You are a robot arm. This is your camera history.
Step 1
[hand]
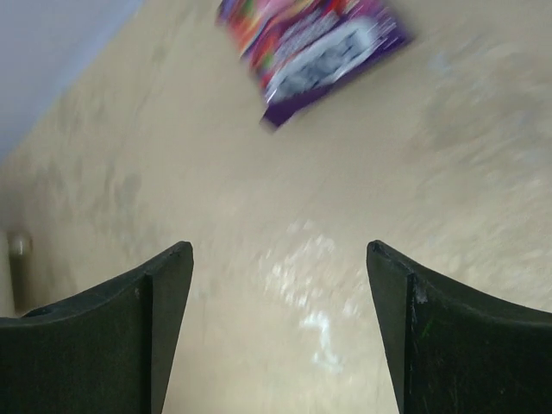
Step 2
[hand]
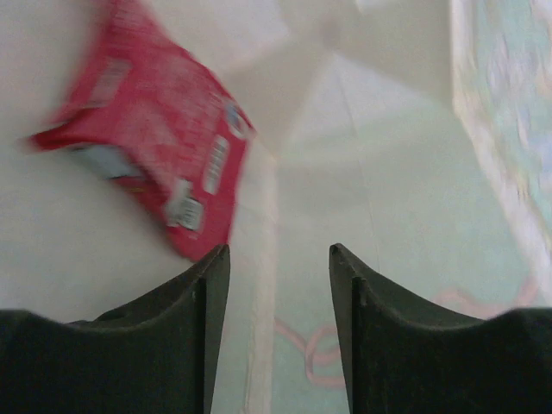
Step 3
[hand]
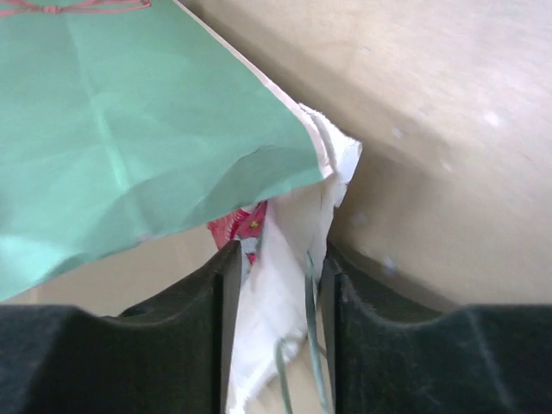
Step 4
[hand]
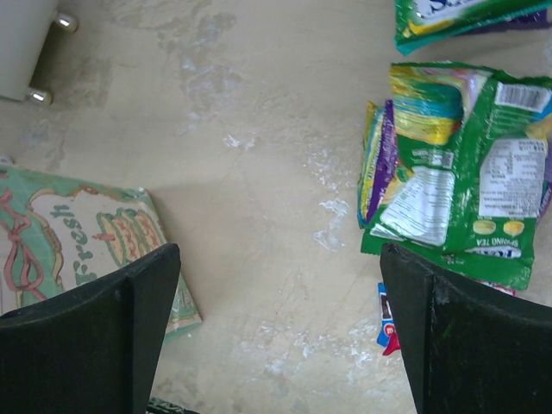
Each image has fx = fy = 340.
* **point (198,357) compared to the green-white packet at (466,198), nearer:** the green-white packet at (466,198)
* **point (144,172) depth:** 0.483 m
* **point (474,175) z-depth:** 0.253 m
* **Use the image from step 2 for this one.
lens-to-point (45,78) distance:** 0.128 m
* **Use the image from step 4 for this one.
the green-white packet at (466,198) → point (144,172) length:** 0.409 m
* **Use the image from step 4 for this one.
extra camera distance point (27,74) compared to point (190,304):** 0.083 m
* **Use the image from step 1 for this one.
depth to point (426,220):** 0.279 m
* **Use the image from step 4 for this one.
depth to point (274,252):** 0.409 m
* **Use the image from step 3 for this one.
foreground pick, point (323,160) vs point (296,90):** point (323,160)
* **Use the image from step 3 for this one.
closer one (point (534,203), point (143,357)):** point (143,357)
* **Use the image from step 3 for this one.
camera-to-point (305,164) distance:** 0.119 m
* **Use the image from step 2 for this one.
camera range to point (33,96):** 0.123 m
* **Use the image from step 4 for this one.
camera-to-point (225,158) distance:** 0.438 m
